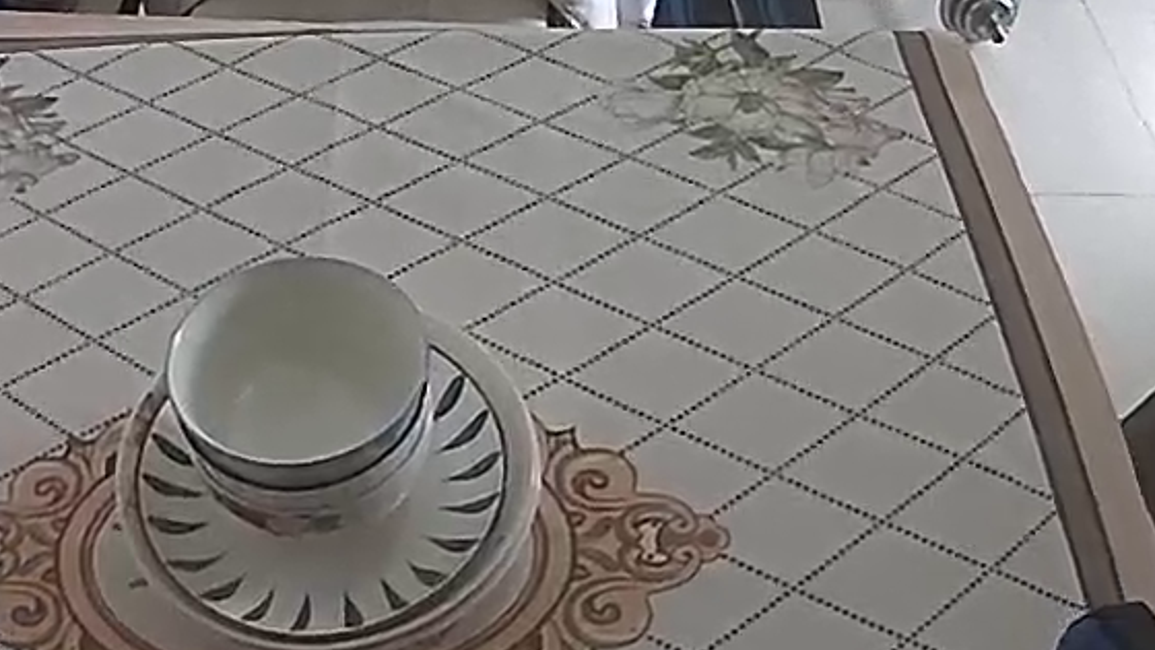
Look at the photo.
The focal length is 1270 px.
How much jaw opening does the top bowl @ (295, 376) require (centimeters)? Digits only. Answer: 11.5
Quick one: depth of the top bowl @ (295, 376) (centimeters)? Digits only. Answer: 55.3
